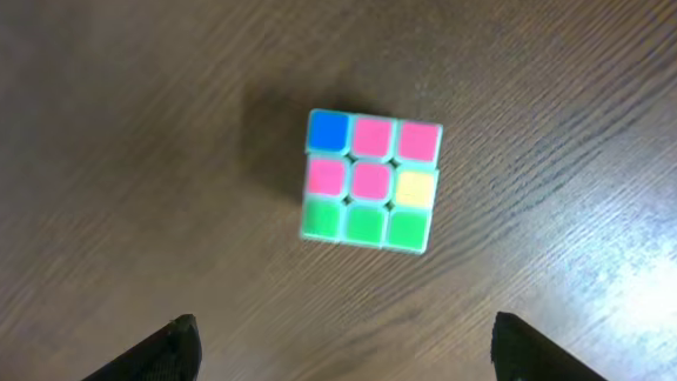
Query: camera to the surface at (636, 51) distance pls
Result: about 0.202 m
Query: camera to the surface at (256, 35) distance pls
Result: about 0.216 m
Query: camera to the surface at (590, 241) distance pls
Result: about 0.216 m
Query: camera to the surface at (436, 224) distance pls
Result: about 0.221 m
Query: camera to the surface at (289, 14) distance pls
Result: about 0.213 m
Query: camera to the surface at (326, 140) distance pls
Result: about 0.163 m
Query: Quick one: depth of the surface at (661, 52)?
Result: about 0.201 m
